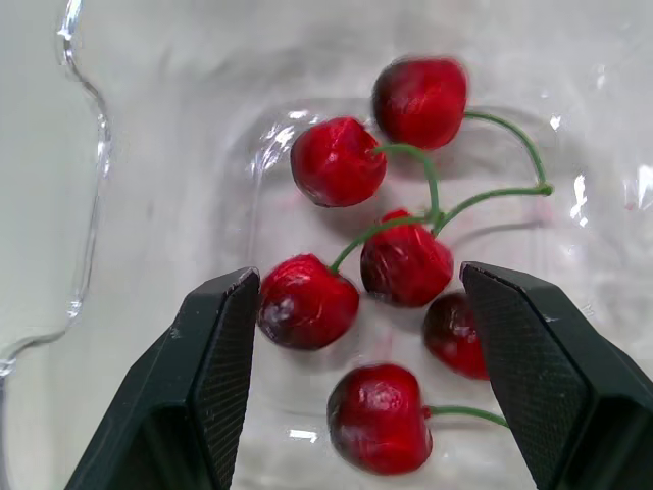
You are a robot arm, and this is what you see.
Q: For a two-finger grasp, how wide is the cherry located at column 337, row 170, in inches? No need to be exact. Number only.
A: 1
Q: Can you estimate how far the cherry located at column 337, row 170 is from the green stem located at column 436, row 410, in inches? No need to be exact. Number only.
A: 3
